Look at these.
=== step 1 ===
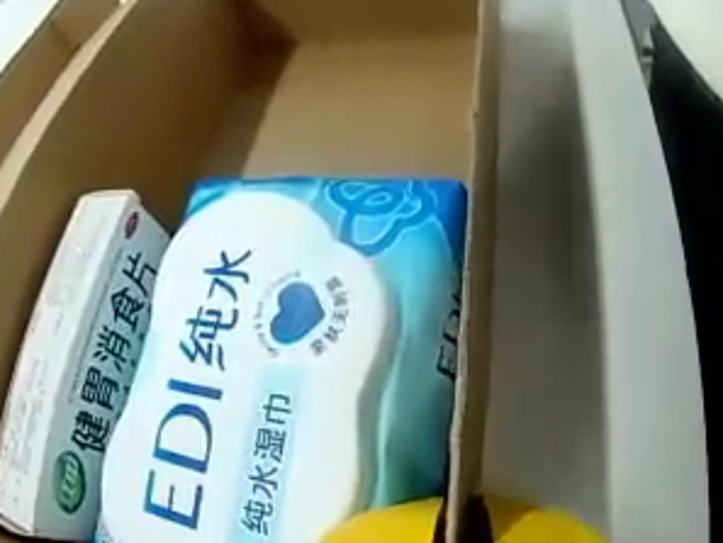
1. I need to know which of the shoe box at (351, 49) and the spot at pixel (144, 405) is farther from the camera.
shoe box at (351, 49)
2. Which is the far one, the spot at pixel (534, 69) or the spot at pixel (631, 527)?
spot at pixel (534, 69)
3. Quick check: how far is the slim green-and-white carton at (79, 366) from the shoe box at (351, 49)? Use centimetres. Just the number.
21.3
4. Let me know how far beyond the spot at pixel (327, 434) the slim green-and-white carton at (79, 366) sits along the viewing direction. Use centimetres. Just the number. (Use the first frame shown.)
3.2
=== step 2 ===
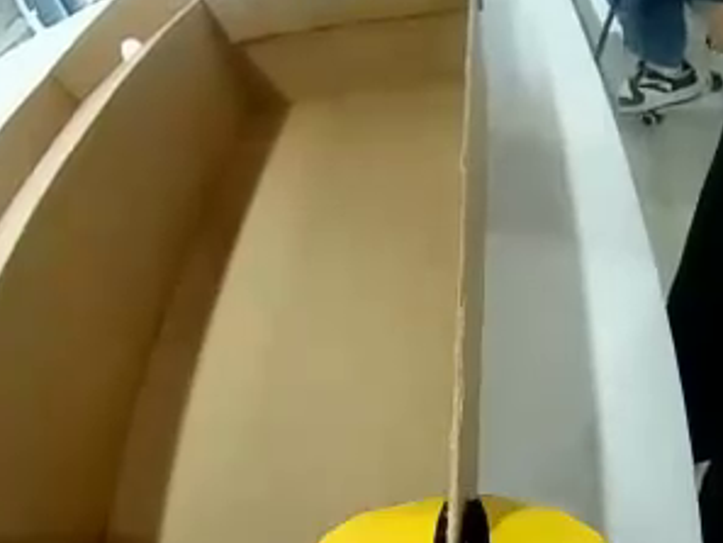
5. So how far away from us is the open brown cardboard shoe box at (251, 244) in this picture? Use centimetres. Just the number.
24.9
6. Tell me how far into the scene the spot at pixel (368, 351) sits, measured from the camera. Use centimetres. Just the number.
19.7
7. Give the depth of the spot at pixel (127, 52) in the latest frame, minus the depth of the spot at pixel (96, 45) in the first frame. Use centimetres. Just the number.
11.7
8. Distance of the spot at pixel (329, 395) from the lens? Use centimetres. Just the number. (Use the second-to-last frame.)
11.4
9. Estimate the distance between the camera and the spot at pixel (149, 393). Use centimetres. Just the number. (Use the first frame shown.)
12.7
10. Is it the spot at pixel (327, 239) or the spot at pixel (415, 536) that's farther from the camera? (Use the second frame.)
spot at pixel (327, 239)
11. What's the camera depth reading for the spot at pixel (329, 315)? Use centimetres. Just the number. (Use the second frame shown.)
21.2
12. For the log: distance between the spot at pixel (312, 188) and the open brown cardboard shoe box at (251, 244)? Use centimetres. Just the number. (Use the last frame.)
4.2
